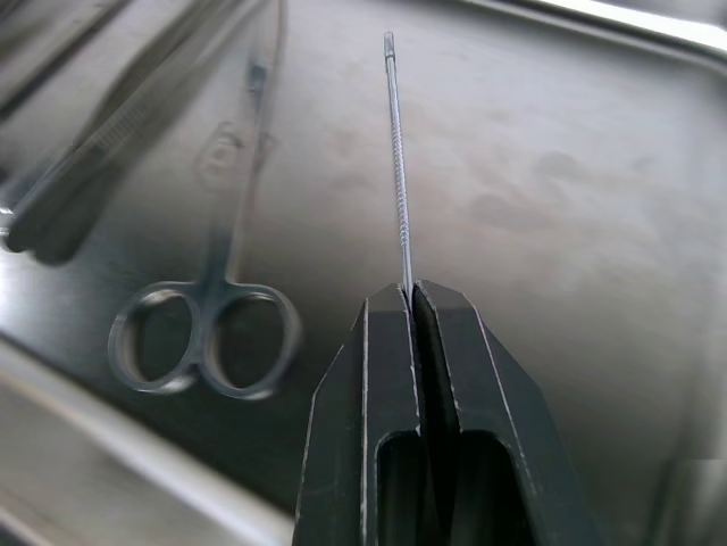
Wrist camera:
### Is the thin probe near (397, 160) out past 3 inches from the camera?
Yes

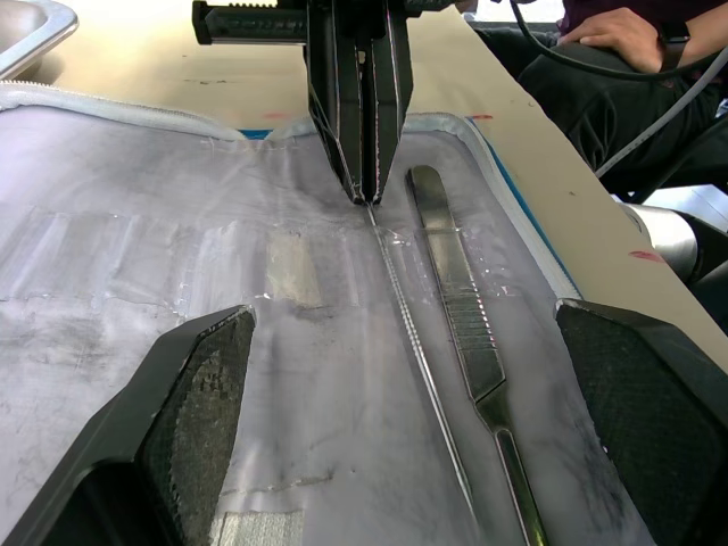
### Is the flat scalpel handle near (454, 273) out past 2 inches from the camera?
Yes

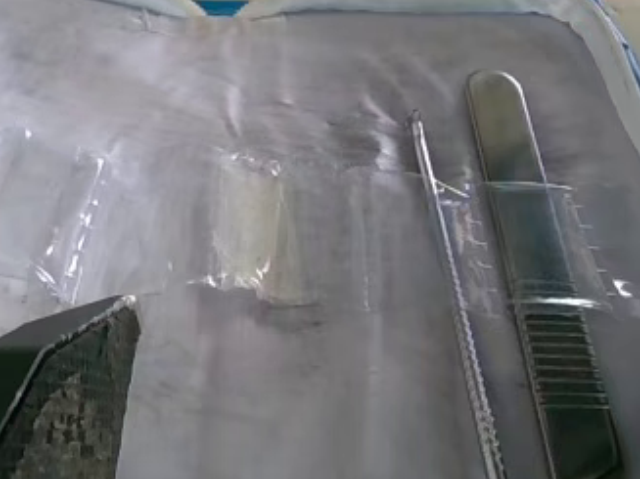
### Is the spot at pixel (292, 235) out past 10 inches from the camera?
No

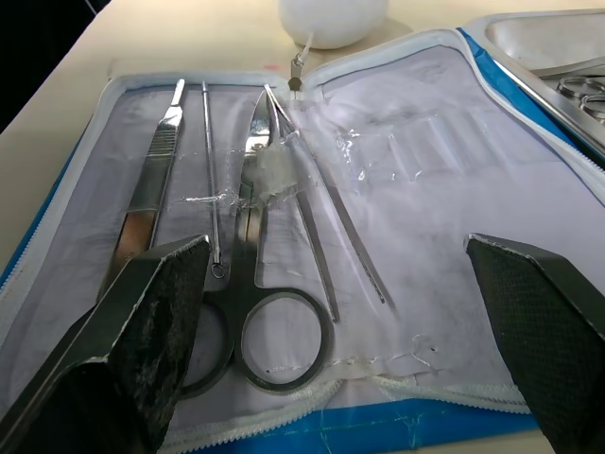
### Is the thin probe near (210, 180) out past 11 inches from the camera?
No

